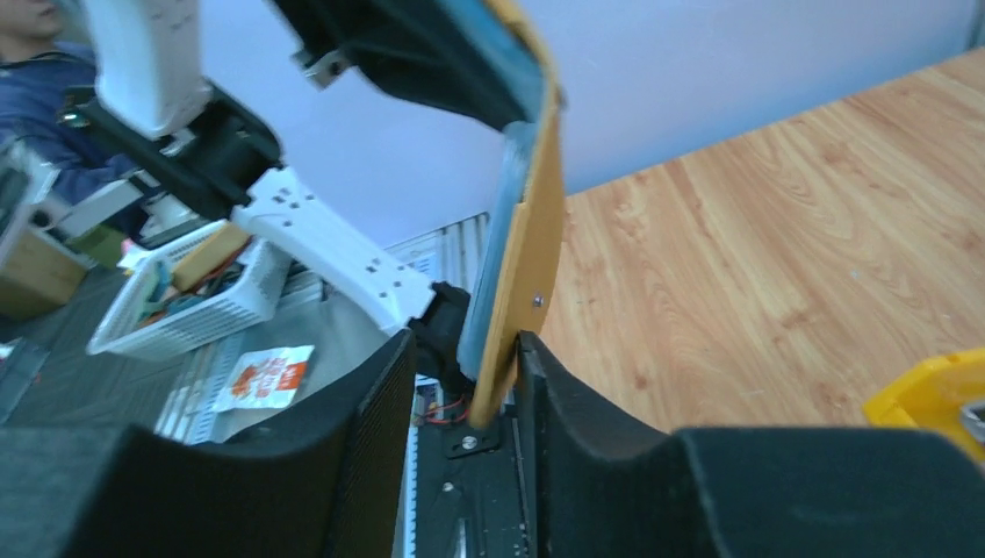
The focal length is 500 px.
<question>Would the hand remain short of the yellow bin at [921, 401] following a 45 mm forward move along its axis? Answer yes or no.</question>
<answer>yes</answer>
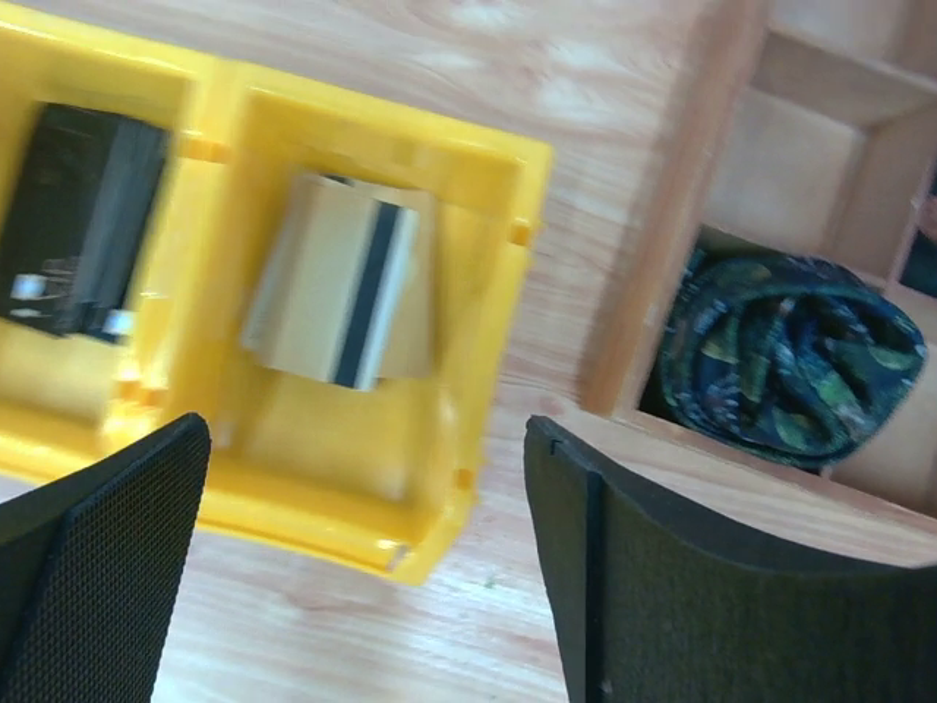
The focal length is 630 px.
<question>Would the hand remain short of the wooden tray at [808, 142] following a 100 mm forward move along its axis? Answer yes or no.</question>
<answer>yes</answer>
